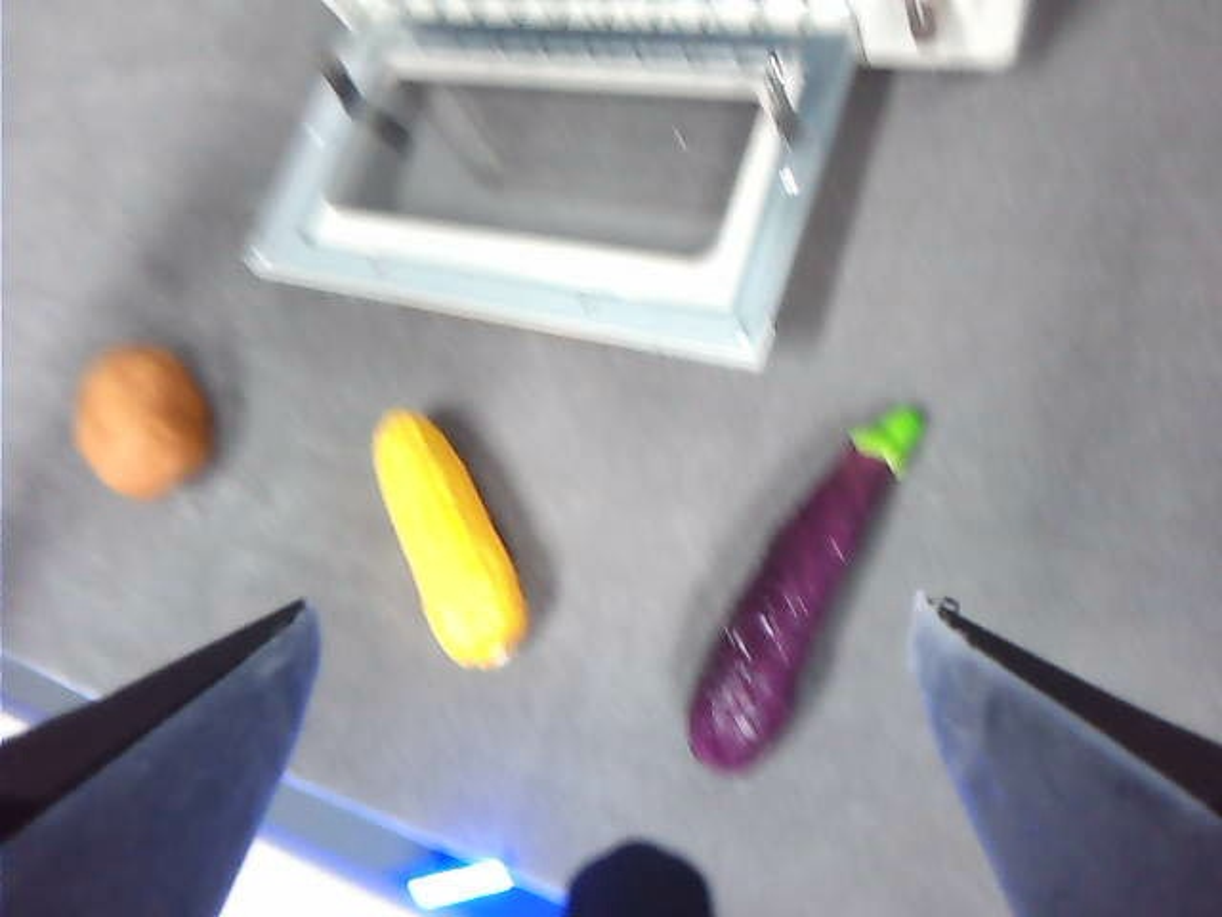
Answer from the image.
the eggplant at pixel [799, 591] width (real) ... 33mm
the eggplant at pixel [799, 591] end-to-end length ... 167mm
